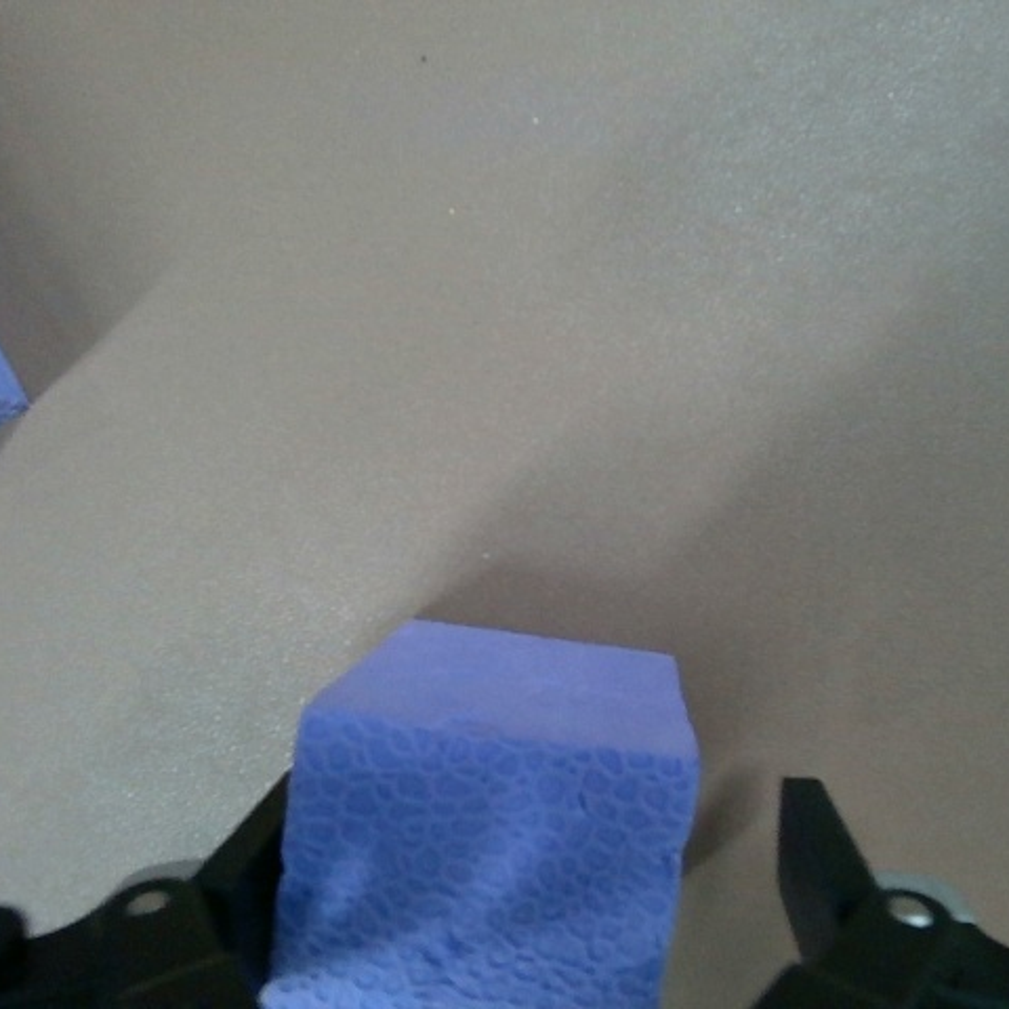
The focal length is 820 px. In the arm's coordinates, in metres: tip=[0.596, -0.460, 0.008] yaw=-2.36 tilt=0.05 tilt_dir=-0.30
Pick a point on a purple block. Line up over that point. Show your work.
Purple block: pixel (495, 783)
Where the gripper would land: (554, 821)
Gap right in the picture ≈ -0.004 m
Gap up in the picture ≈ 0.026 m
Picture right, in the arm's axes = (cos(yaw), sin(yaw)) = (cos(-2.36), sin(-2.36)) = (-0.710, -0.704)
Picture up, in the arm's axes = (-sin(yaw), cos(yaw)) = (0.704, -0.710)
Move = gap right × picture right + gap up × picture up = -0.004 × (-0.710, -0.704) + 0.026 × (0.704, -0.710) = (0.021, -0.016) m
Goal = tip + move = (0.596, -0.460) + (0.021, -0.016) = (0.617, -0.476) m
Length of the move = √(0.021² + (-0.016)²) = 0.026 m
Lined up before moving (within 0.02 m)? 0.026 ≥ 0.02, so no
